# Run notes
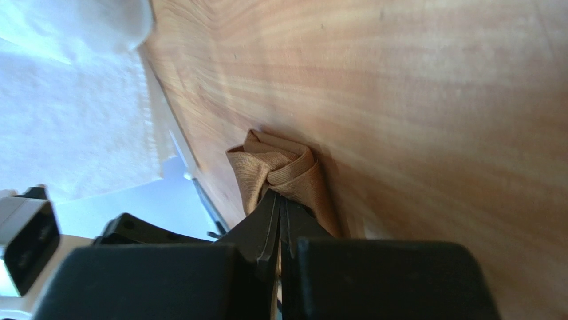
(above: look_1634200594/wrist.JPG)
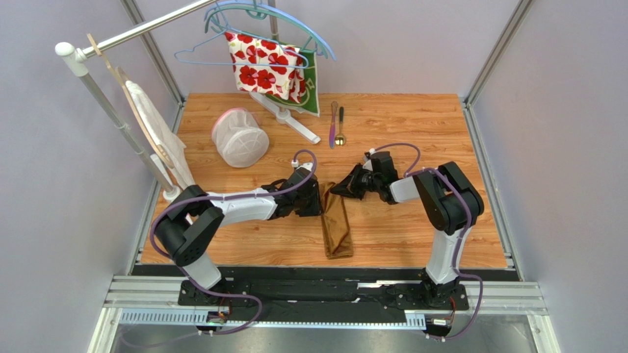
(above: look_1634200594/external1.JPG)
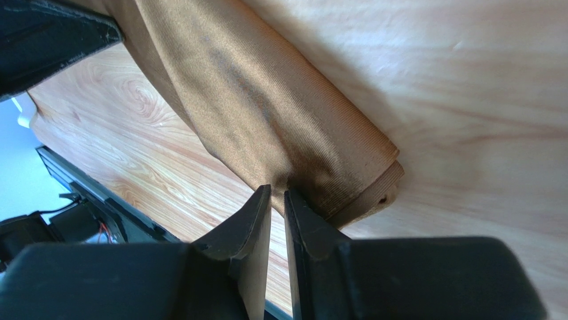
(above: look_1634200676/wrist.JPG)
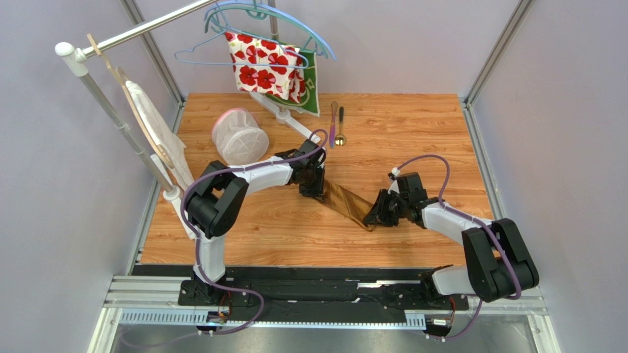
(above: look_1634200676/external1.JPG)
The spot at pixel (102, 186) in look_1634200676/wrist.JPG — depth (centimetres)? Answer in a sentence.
The spot at pixel (102, 186) in look_1634200676/wrist.JPG sits 47.2cm from the camera.
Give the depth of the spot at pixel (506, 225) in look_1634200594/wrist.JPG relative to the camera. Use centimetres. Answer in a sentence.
The spot at pixel (506, 225) in look_1634200594/wrist.JPG is at a depth of 6.3cm.
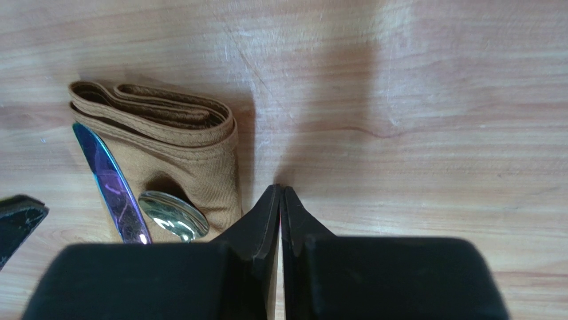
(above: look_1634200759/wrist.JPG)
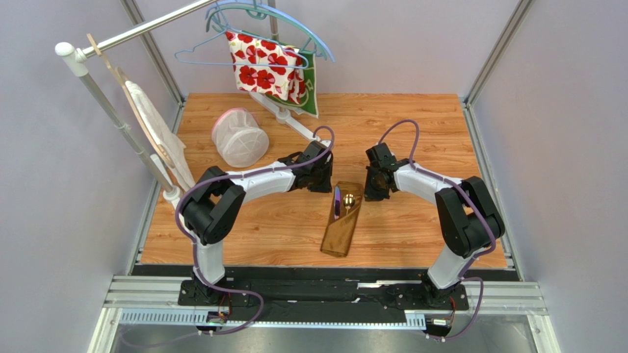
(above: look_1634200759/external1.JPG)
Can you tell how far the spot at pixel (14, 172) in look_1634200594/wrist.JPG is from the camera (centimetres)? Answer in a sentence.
Relative to the camera, the spot at pixel (14, 172) in look_1634200594/wrist.JPG sits at a depth of 42.6cm.
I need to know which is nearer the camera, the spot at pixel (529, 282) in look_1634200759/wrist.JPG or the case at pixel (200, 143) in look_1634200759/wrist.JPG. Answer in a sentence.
Checking the spot at pixel (529, 282) in look_1634200759/wrist.JPG against the case at pixel (200, 143) in look_1634200759/wrist.JPG, the one with less depth is the case at pixel (200, 143) in look_1634200759/wrist.JPG.
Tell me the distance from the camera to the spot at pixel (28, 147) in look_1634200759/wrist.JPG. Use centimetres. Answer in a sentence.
The depth of the spot at pixel (28, 147) in look_1634200759/wrist.JPG is 17.4cm.
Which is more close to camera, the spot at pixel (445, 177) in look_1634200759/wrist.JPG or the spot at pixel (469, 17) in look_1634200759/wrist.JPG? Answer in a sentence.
Comparing how far the spot at pixel (445, 177) in look_1634200759/wrist.JPG and the spot at pixel (469, 17) in look_1634200759/wrist.JPG are from the camera, the nearer is the spot at pixel (469, 17) in look_1634200759/wrist.JPG.
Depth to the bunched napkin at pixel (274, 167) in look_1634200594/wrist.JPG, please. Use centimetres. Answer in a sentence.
The bunched napkin at pixel (274, 167) in look_1634200594/wrist.JPG has a depth from the camera of 12.8cm.
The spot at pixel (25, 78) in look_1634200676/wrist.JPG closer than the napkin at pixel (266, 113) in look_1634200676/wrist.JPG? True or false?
false
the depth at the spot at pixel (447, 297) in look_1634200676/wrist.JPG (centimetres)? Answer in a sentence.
Seen from the camera, the spot at pixel (447, 297) in look_1634200676/wrist.JPG lies at a depth of 3.0cm.
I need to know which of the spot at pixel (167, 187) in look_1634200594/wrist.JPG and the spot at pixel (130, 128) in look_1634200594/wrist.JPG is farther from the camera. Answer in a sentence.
Between the spot at pixel (167, 187) in look_1634200594/wrist.JPG and the spot at pixel (130, 128) in look_1634200594/wrist.JPG, the more distant from the lens is the spot at pixel (167, 187) in look_1634200594/wrist.JPG.
